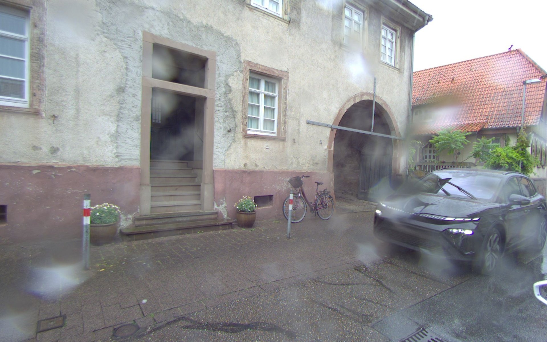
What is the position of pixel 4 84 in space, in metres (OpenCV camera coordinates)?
(-4.49, -1.41, 4.64)

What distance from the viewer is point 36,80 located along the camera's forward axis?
4.37 metres

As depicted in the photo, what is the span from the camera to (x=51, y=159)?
4534mm

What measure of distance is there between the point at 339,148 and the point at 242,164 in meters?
7.55

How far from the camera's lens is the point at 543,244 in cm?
613

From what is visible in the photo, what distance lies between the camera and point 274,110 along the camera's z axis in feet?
24.4

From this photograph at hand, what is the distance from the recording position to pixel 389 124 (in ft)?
34.8

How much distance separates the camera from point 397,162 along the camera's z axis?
1092 cm

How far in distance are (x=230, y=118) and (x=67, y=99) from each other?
301cm

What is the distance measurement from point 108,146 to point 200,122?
2.08 m

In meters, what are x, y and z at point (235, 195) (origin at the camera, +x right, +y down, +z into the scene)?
(-0.94, 0.50, 6.53)

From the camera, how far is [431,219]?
15.9 ft

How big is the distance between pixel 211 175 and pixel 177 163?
5.57ft

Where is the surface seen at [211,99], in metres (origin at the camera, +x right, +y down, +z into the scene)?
(-1.39, -1.53, 6.09)

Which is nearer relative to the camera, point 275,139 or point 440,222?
point 440,222

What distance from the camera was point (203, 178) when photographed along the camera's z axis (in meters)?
6.13

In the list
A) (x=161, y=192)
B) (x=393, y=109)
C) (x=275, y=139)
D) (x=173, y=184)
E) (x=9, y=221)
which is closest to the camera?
(x=9, y=221)

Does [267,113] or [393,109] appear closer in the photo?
[267,113]

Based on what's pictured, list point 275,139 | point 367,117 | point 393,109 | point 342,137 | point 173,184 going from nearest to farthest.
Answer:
1. point 173,184
2. point 275,139
3. point 393,109
4. point 367,117
5. point 342,137

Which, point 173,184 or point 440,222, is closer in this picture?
point 440,222

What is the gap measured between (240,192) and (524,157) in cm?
1740

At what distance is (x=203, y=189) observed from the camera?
6.13 m

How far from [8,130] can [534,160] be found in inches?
1000
